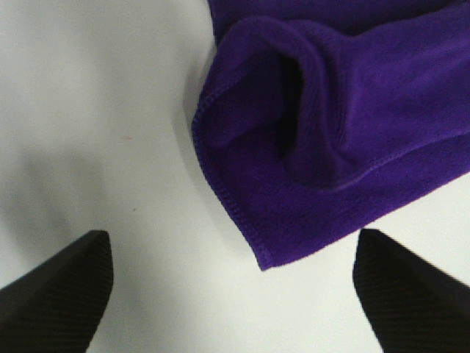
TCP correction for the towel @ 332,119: 5 cm to the right; 3 cm up
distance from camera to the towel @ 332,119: 16 cm
